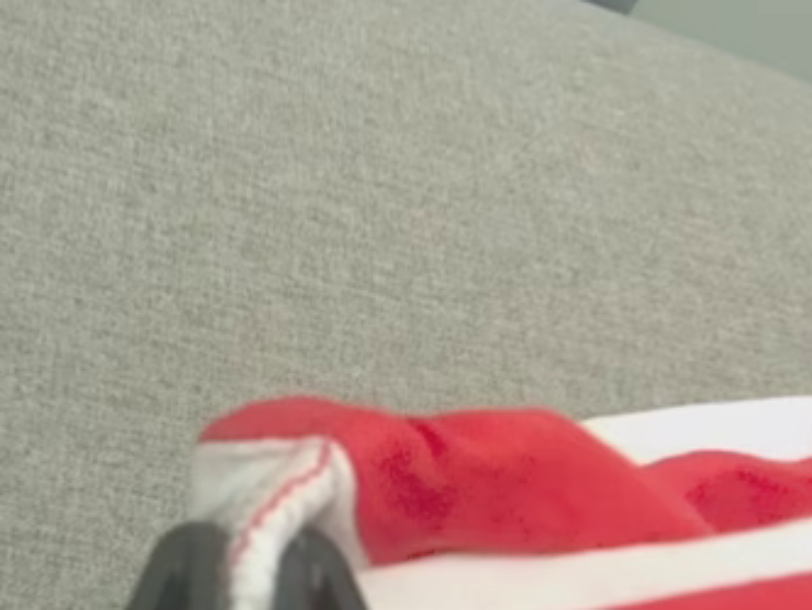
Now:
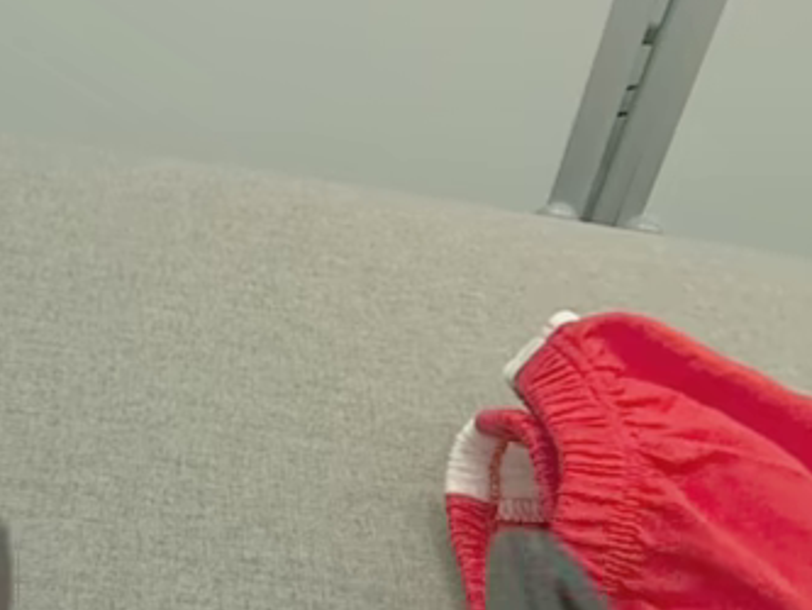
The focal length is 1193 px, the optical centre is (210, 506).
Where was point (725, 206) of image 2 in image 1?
out of view
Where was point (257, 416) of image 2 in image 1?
out of view
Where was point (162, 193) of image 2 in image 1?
out of view
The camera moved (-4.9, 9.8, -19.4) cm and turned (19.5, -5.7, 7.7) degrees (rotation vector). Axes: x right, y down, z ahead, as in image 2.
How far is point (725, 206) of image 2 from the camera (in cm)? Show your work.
Match in image 1: out of view, so can't triangulate
Estimated depth ≈ 91.7 cm
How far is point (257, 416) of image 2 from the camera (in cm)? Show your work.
Match in image 1: out of view, so can't triangulate
Estimated depth ≈ 35.1 cm
